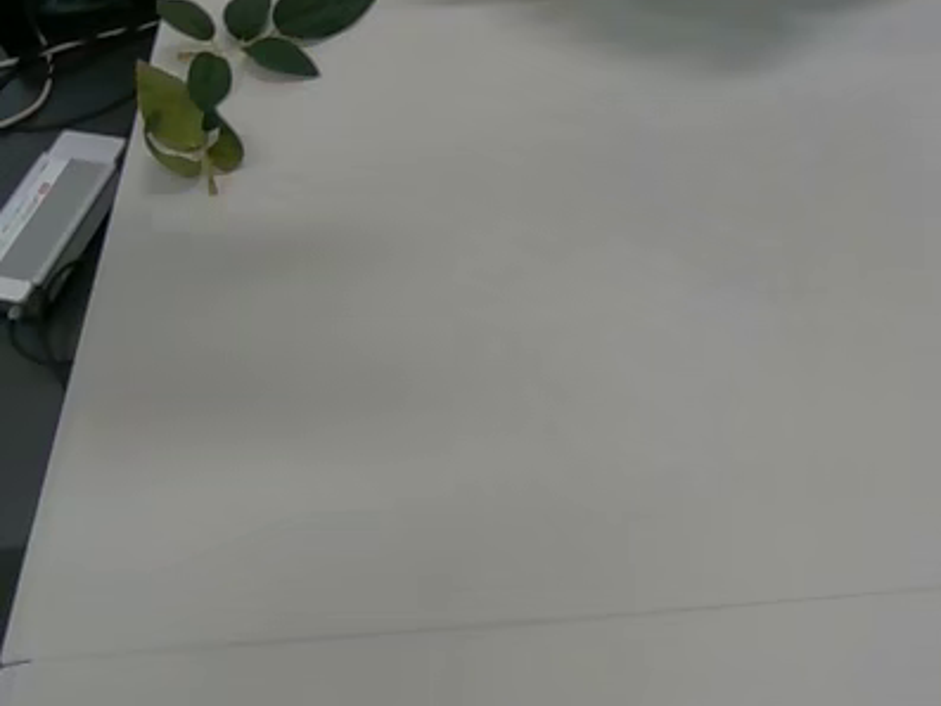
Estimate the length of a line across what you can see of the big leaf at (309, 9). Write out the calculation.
True size ≈ 6.7 cm
Opposite edges: (273, 9), (366, 9)
Size in the image = 366 - 273 = 93 px
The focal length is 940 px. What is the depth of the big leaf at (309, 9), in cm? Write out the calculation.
Depth = focal length · true size / size in the image = 940 · 6.7 / 93 = 67.7 cm
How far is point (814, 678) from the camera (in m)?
0.413
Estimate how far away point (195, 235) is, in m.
0.569
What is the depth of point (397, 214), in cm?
57.0
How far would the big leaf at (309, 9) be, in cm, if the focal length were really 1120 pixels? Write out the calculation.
Depth = focal length · true size / size in the image = 1120 · 6.7 / 93 = 80.7 cm
